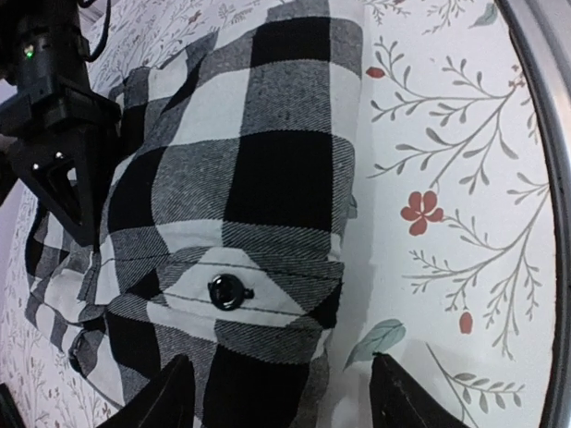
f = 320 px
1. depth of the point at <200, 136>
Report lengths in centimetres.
approximately 13 cm
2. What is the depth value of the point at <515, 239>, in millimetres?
approximately 101 mm
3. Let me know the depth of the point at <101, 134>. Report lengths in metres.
approximately 0.18 m
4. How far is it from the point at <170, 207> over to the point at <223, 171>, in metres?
approximately 0.03 m
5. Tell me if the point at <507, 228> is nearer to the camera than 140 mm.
yes
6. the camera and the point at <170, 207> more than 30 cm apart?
no
